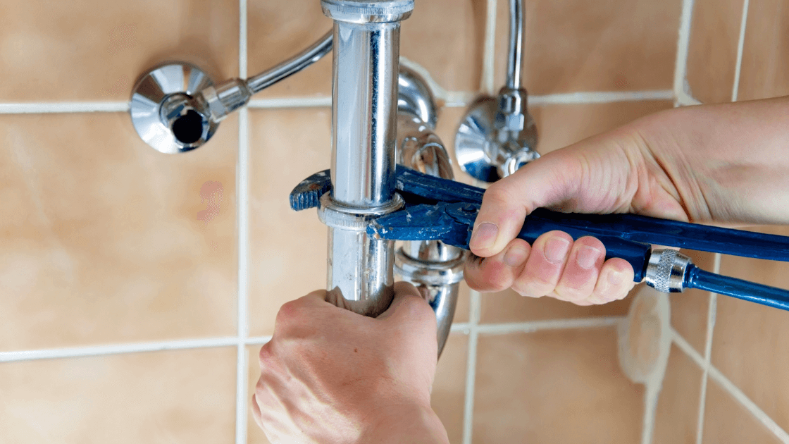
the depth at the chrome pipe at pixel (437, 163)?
635 mm
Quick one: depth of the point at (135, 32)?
641 mm
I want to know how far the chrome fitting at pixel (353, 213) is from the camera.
539 mm
